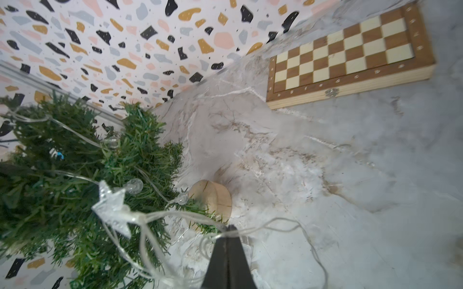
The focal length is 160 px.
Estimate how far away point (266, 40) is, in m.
0.486
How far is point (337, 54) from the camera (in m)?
0.297
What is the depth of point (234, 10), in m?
0.425
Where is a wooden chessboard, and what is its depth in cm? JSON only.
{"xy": [378, 53], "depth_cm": 25.8}
